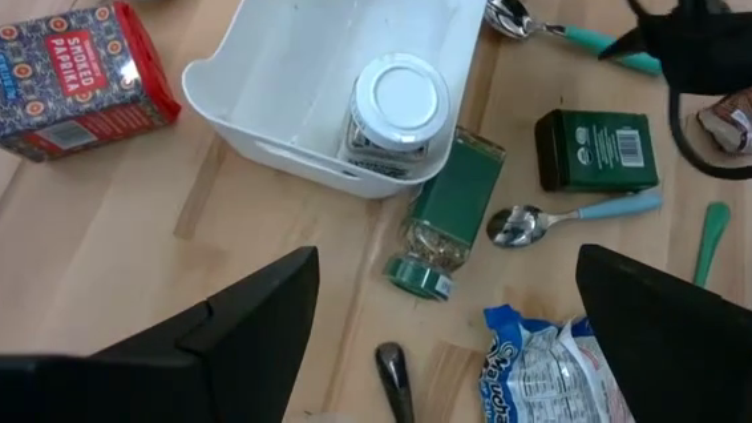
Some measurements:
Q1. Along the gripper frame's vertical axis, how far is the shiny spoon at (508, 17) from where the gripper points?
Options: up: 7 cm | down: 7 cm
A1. up: 7 cm

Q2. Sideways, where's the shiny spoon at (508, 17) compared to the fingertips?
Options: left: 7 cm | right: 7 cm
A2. right: 7 cm

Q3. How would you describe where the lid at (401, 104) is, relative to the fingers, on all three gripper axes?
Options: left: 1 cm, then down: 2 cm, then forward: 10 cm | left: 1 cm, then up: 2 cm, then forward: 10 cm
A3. left: 1 cm, then up: 2 cm, then forward: 10 cm

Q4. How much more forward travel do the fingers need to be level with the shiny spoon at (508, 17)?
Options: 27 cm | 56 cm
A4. 27 cm

